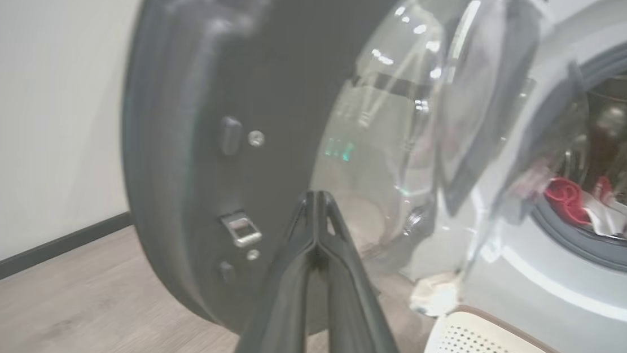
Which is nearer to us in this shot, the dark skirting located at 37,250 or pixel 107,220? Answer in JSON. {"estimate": "dark skirting located at 37,250"}
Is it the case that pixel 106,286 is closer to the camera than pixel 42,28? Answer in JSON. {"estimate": false}
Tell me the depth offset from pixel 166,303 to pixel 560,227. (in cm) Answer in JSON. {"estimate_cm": -16.4}
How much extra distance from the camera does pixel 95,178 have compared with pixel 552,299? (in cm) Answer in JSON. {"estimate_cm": 21.7}
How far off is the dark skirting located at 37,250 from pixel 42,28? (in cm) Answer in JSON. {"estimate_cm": 47.3}
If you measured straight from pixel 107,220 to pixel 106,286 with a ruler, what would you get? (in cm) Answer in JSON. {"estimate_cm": 19.3}
